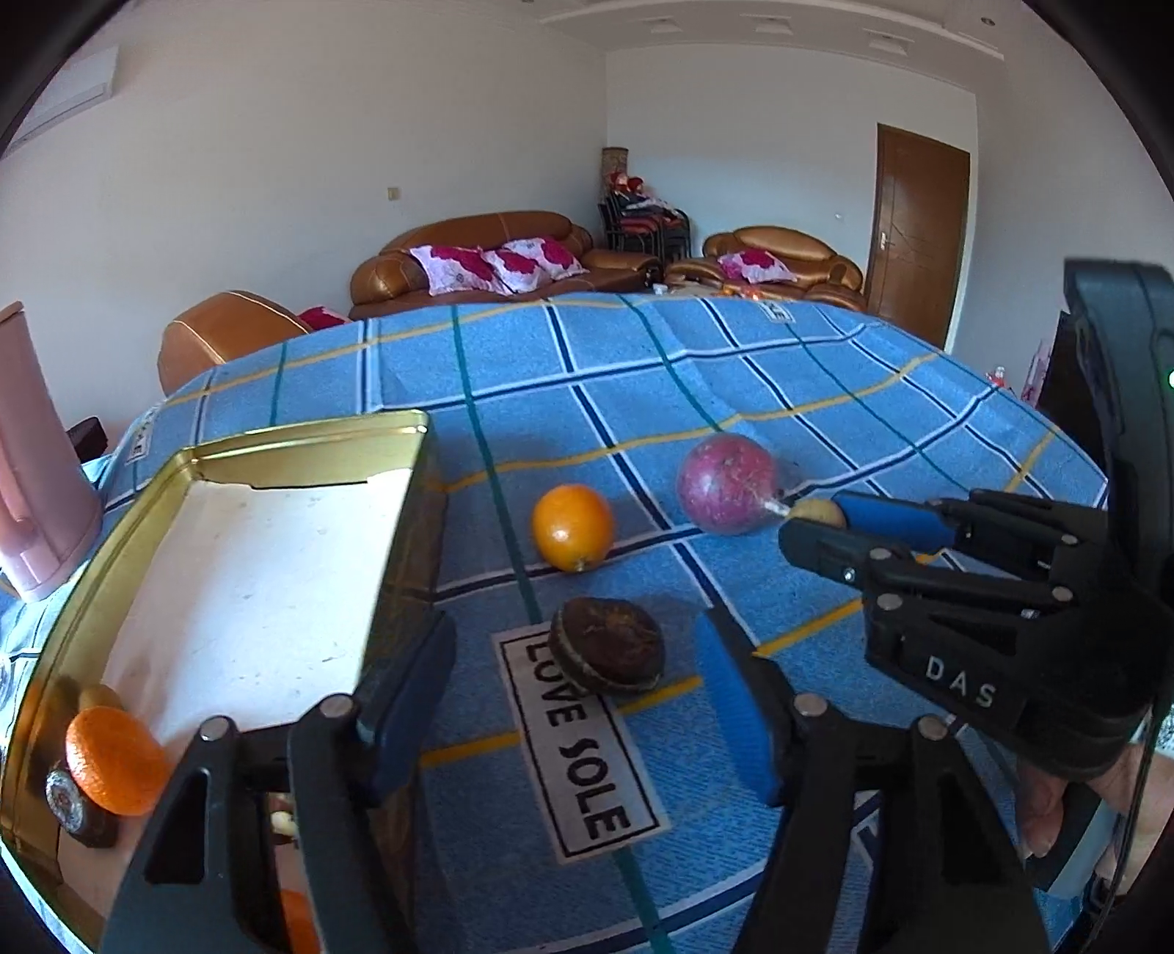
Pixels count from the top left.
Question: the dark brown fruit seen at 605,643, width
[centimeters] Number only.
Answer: 3.8

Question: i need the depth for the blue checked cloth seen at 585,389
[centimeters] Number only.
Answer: 31.7

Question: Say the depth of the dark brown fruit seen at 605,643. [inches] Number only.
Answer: 5.5

